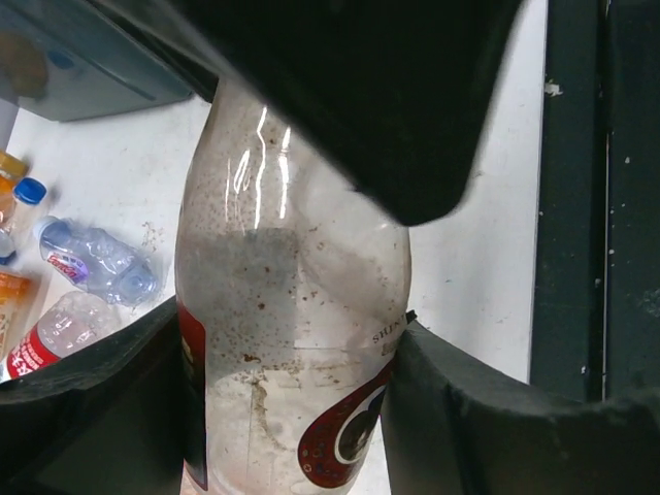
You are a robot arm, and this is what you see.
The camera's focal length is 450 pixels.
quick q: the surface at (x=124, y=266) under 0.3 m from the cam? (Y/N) N
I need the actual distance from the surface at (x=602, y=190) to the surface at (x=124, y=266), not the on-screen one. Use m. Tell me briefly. Around 0.398 m, point to point.
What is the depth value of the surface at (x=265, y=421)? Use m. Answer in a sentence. It's about 0.098 m away.
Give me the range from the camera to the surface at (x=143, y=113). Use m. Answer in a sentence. It's 0.499 m away.
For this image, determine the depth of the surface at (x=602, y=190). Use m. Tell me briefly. About 0.283 m.
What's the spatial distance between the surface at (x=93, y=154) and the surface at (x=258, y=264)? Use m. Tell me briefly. About 0.527 m apart.
